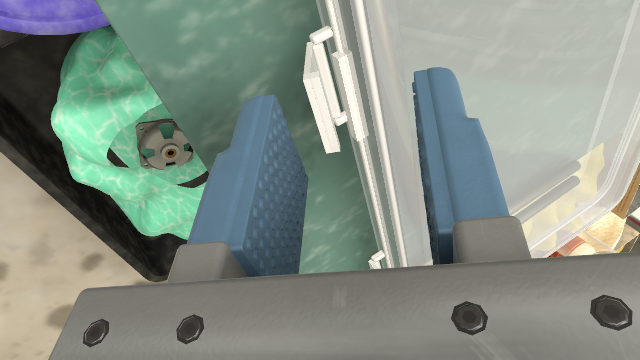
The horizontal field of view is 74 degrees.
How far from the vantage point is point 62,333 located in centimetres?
7.4

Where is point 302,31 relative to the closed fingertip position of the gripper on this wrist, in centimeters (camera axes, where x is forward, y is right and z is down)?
(1.5, -1.6, -3.6)

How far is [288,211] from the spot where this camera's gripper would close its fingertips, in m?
0.032

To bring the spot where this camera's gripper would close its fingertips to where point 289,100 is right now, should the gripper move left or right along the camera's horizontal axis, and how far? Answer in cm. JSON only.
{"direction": "left", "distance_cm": 2.2}

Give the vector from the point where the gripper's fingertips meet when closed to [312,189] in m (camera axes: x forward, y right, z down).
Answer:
(0.064, -0.014, 0.019)

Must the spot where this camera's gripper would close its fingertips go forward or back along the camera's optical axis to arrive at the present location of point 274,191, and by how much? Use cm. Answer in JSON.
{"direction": "back", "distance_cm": 2.2}

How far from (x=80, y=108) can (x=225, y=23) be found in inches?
12.00

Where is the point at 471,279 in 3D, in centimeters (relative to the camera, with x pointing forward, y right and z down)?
(6.3, 2.3, 1.5)

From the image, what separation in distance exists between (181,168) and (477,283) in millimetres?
603

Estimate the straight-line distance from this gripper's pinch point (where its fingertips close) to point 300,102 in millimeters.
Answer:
40

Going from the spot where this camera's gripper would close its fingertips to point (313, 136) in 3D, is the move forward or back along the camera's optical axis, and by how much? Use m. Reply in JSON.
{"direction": "forward", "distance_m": 0.045}

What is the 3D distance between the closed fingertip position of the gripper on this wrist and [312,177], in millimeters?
62

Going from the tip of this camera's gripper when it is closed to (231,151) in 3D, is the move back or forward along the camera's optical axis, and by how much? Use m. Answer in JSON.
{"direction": "back", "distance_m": 0.023}

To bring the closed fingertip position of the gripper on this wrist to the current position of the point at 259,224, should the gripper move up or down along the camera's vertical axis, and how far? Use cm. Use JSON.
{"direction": "down", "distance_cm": 2.5}

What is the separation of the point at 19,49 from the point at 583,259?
1.770 ft

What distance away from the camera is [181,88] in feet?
0.445

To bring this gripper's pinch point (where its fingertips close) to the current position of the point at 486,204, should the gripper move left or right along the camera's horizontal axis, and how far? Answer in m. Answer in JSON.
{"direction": "right", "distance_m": 0.020}

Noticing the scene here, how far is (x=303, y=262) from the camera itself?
8.78 inches

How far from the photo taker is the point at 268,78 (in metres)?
0.149

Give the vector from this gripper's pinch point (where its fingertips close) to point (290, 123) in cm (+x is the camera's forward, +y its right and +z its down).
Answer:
(3.5, -2.2, -0.7)
